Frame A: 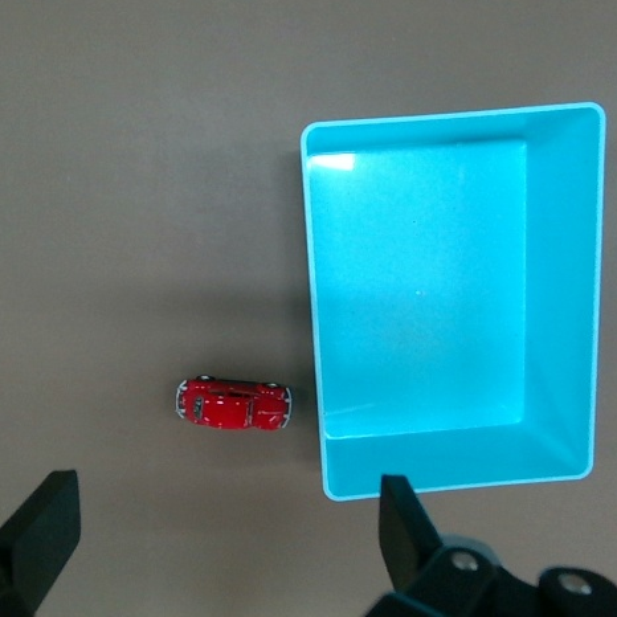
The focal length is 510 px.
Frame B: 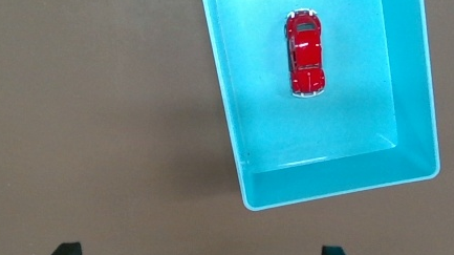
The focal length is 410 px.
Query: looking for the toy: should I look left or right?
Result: Right
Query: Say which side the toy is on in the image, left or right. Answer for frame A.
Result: Left
